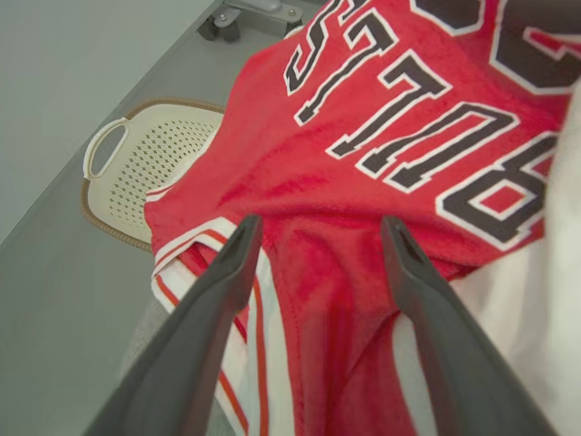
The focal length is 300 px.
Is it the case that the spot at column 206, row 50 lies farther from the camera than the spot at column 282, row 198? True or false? true
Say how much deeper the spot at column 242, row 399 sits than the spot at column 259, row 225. 1.0 inches
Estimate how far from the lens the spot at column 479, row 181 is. 3.7 inches
